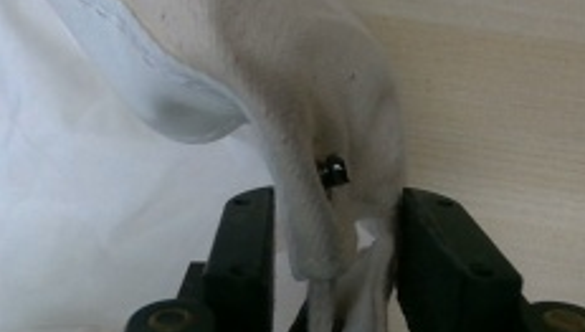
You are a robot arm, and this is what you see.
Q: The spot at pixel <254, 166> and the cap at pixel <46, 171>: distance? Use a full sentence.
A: The estimated distance from the cap at pixel <46, 171> to the spot at pixel <254, 166> is 6.9 cm.
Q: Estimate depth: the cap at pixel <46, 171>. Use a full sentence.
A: From where the picture was taken, the cap at pixel <46, 171> is about 18.0 cm away.
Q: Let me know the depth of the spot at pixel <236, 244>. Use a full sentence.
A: From where the picture was taken, the spot at pixel <236, 244> is about 8.3 cm away.
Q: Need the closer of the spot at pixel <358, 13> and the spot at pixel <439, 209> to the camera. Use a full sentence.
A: Comparing how far the spot at pixel <358, 13> and the spot at pixel <439, 209> are from the camera, the nearer is the spot at pixel <439, 209>.
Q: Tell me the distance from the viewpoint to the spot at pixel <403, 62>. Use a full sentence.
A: In camera coordinates, the spot at pixel <403, 62> has a depth of 16.6 cm.
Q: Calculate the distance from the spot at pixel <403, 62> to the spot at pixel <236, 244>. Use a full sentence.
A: The straight-line distance between the spot at pixel <403, 62> and the spot at pixel <236, 244> is 10.2 cm.
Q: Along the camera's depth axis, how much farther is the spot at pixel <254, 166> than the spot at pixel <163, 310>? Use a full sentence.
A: How much farther the spot at pixel <254, 166> is than the spot at pixel <163, 310> from the camera: 10.3 cm.
